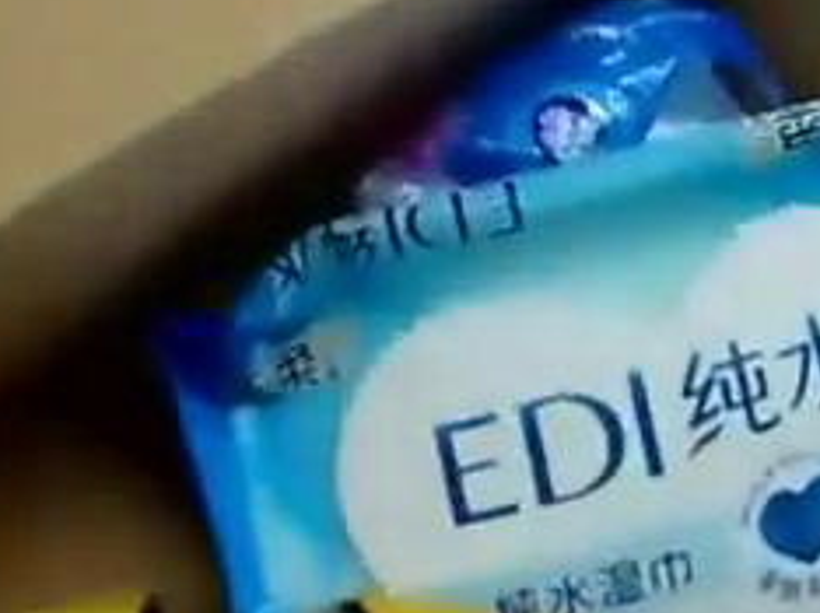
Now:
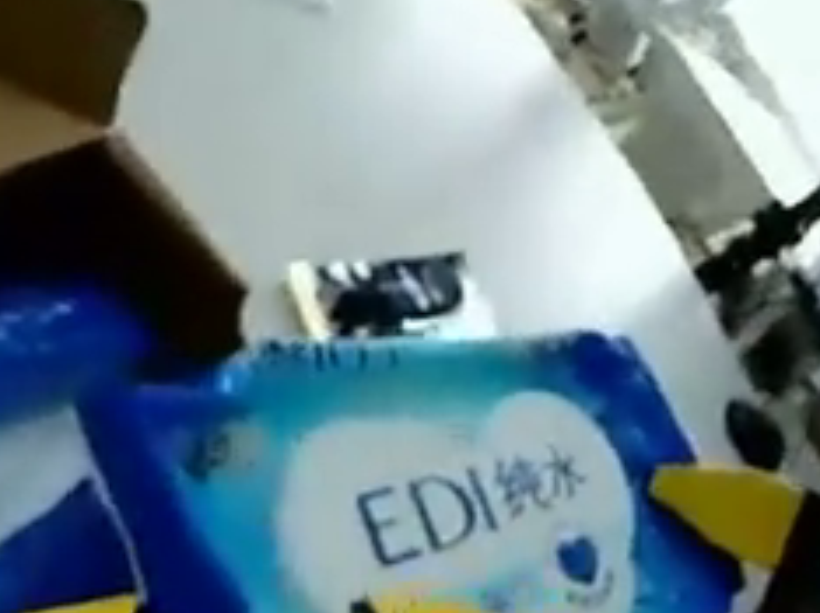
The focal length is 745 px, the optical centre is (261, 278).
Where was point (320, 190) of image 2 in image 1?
out of view
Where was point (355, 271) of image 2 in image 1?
hidden
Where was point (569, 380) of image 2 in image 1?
moved
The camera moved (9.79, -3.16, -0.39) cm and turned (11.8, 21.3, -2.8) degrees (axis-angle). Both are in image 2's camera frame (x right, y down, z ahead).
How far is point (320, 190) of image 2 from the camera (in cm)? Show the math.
Same point in image 1: out of view, so can't triangulate
Depth: about 40.2 cm
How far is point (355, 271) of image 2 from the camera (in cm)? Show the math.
Same point in image 1: hidden, so can't triangulate
Depth: about 37.9 cm
